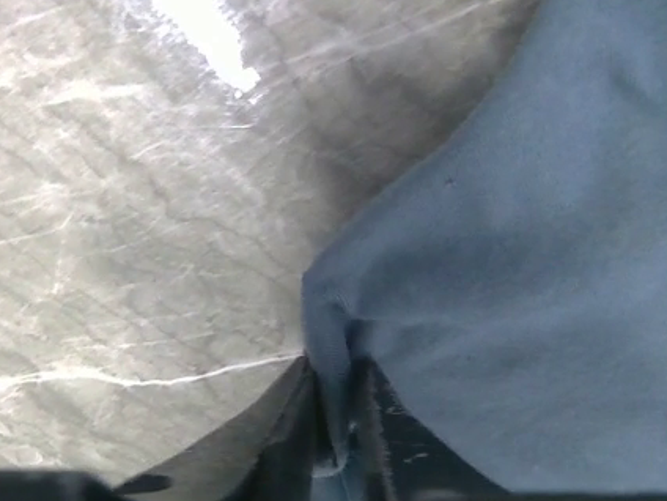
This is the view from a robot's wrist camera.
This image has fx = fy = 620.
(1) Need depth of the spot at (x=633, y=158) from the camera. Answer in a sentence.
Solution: Measured from the camera, the spot at (x=633, y=158) is 0.120 meters away.
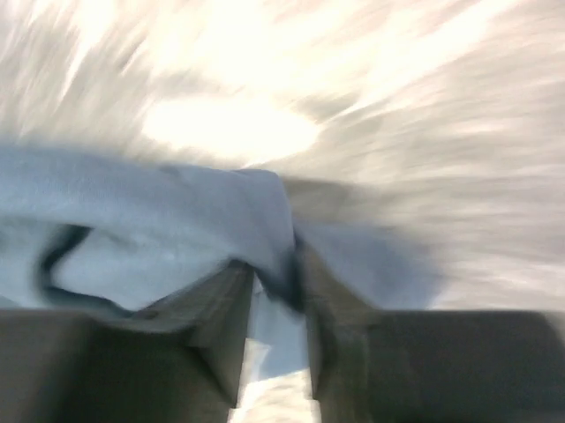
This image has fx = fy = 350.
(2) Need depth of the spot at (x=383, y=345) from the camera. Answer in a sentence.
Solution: Measured from the camera, the spot at (x=383, y=345) is 0.034 meters away.
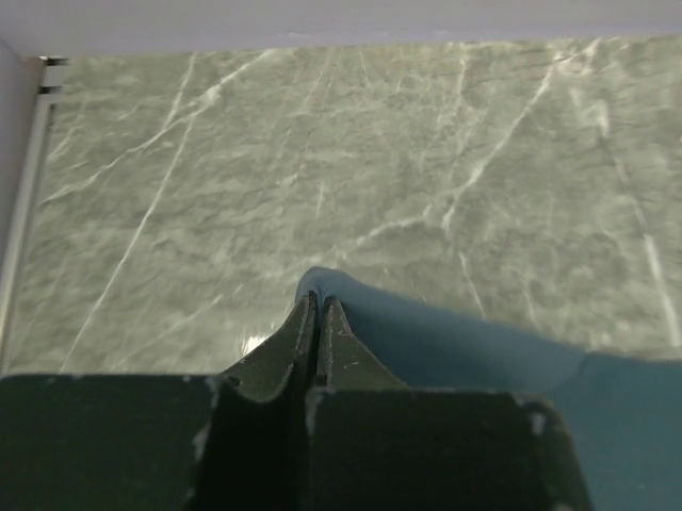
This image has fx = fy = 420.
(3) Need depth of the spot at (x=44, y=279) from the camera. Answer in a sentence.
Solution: Measured from the camera, the spot at (x=44, y=279) is 0.315 meters away.
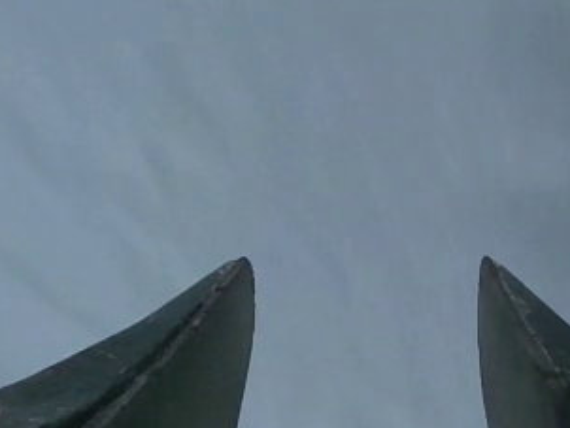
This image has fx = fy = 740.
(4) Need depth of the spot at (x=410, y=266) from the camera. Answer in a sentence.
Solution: Measured from the camera, the spot at (x=410, y=266) is 0.258 meters away.
